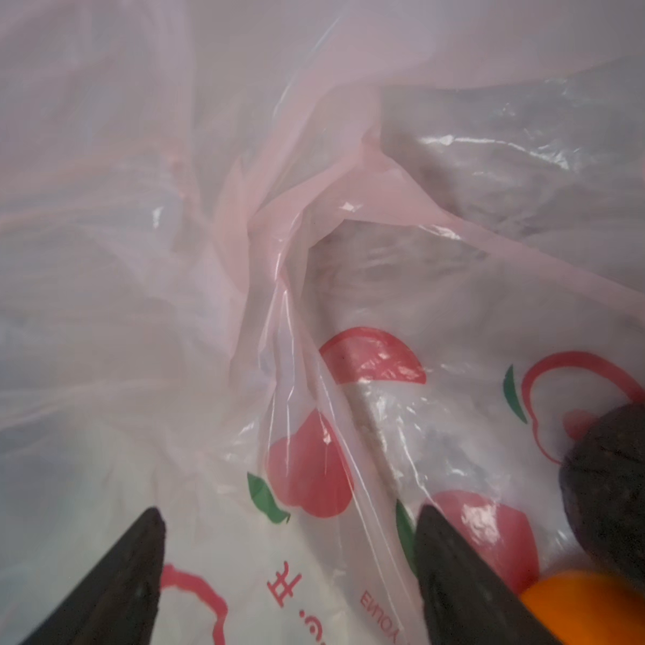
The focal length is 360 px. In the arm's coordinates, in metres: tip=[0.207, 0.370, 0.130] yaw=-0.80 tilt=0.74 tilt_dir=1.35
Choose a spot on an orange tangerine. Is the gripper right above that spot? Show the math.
Orange tangerine: pixel (592, 609)
Spot straight below the gripper: (378, 446)
Error right in the image ~ 0.082 m
Error up in the image ~ -0.046 m
Image right, in the arm's axes = (cos(yaw), sin(yaw)) = (cos(-0.80), sin(-0.80)) = (0.697, -0.717)
Image up, in the arm's axes = (-sin(yaw), cos(yaw)) = (0.717, 0.697)
Move = error right * image right + error up * image up = 0.082 * (0.697, -0.717) + (-0.046) * (0.717, 0.697) = (0.024, -0.091) m
Target = tip + move = (0.207, 0.370) + (0.024, -0.091) = (0.231, 0.279) m
Distance to move = sqrt(0.024**2 + (-0.091)**2) = 0.094 m
Lined up (within 0.02 m)? 0.094 >= 0.02, so no
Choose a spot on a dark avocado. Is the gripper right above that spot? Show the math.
Dark avocado: pixel (643, 485)
Spot straight below the gripper: (378, 446)
Error right in the image ~ 0.096 m
Error up in the image ~ 0.001 m
Image right, in the arm's axes = (cos(yaw), sin(yaw)) = (cos(-0.80), sin(-0.80)) = (0.697, -0.717)
Image up, in the arm's axes = (-sin(yaw), cos(yaw)) = (0.717, 0.697)
Move = error right * image right + error up * image up = 0.096 * (0.697, -0.717) + 0.001 * (0.717, 0.697) = (0.068, -0.068) m
Target = tip + move = (0.207, 0.370) + (0.068, -0.068) = (0.275, 0.302) m
Distance to move = sqrt(0.068**2 + (-0.068)**2) = 0.096 m
Lined up (within 0.02 m)? 0.096 >= 0.02, so no
